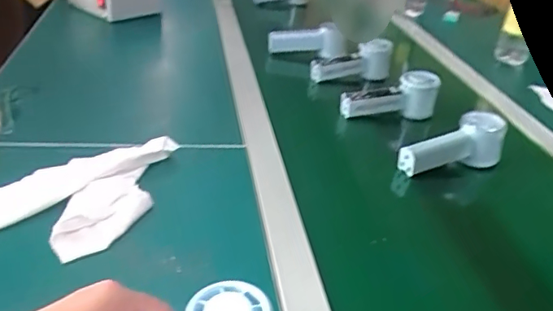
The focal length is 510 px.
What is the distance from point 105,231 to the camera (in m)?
0.494

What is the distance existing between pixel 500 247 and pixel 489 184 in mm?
109

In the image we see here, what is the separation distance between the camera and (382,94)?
78.7 cm

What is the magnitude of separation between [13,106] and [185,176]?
29.3cm

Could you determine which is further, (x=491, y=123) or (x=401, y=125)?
(x=401, y=125)

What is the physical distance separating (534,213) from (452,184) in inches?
5.00

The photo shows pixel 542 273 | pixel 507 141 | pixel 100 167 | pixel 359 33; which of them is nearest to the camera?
pixel 100 167

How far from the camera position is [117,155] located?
57.0 cm

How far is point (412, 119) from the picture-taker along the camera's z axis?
80.3 cm

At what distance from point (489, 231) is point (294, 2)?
852 mm

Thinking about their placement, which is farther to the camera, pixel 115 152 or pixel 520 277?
pixel 520 277

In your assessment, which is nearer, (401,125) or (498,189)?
(498,189)

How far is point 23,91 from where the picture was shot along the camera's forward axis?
74.0 cm

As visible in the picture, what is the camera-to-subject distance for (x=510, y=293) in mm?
775

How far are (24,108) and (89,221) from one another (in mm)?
347

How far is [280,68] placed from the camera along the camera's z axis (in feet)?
3.188

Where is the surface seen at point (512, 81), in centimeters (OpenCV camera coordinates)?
(50.7, -16.0, 110.4)

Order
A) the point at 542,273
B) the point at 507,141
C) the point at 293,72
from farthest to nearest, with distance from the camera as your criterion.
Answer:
the point at 293,72 → the point at 542,273 → the point at 507,141

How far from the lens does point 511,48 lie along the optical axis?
109.9 centimetres

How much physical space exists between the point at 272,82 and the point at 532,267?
21.20 inches

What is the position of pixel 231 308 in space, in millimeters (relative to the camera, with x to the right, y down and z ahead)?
(-30, 103, 346)

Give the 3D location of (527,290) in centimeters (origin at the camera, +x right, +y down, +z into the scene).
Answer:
(37.4, 20.0, 76.6)

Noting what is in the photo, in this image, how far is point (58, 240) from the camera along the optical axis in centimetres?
46.7
